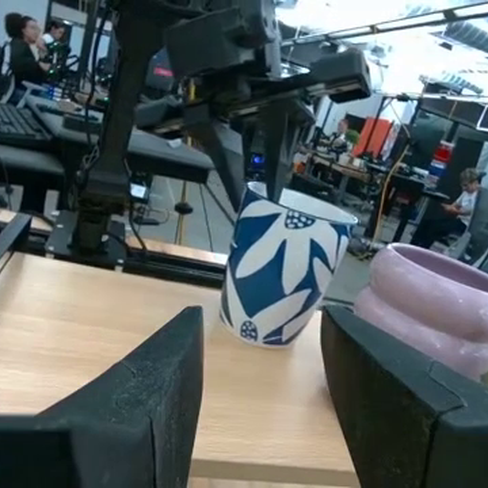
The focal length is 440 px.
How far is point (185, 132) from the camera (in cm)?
35.0
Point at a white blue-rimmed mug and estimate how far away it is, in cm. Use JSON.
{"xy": [290, 239], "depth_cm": 30.0}
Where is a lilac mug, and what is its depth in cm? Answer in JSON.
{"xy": [433, 300], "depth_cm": 23.1}
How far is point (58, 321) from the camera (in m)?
0.289
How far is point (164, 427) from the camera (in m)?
0.064
